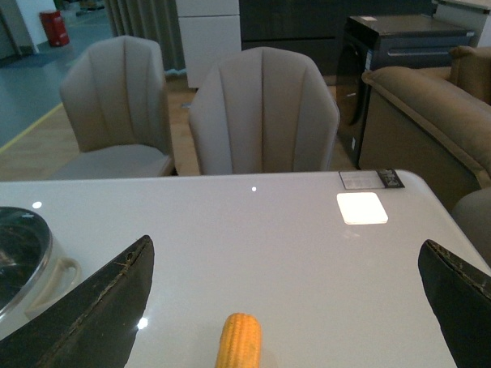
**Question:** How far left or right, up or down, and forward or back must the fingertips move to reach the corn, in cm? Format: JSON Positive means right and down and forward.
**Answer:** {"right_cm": -3.1, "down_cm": 27.5, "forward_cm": 14.9}

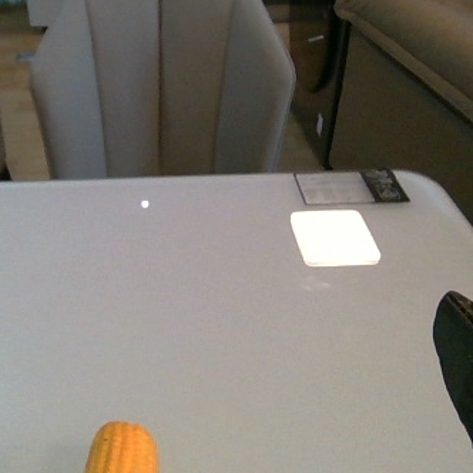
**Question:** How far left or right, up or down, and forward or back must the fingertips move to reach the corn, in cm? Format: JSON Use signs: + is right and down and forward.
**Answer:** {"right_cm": -2.9, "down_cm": 27.6, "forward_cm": 14.6}

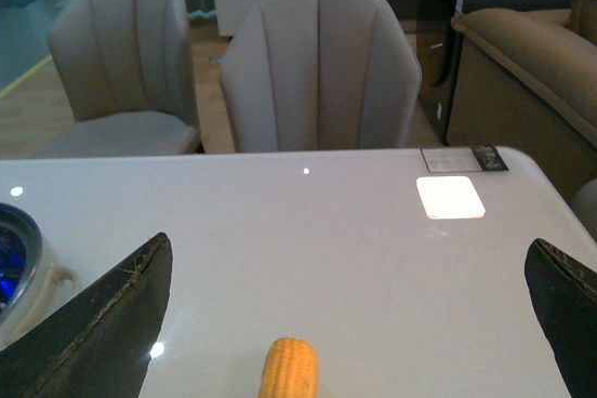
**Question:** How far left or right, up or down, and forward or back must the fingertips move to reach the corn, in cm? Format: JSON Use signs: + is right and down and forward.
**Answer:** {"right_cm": -2.9, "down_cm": 27.6, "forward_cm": 14.9}

